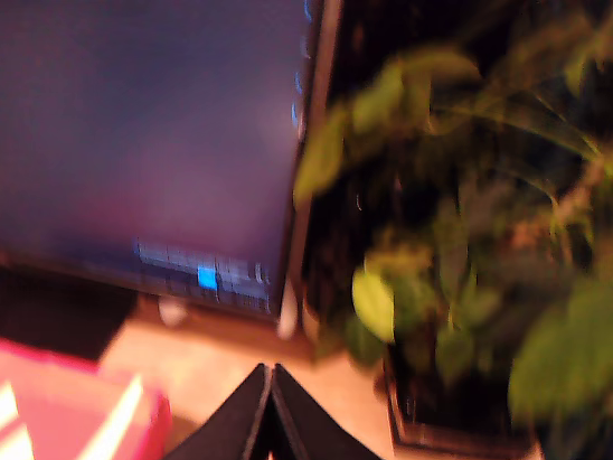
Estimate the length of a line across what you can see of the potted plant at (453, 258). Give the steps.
Actual size ≈ 33.1 cm
Edge pixels: (453, 45), (453, 449)
Size in pixels = 449 - 45 = 404 px
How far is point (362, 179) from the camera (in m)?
0.466
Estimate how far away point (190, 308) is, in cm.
60.0
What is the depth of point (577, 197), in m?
0.325
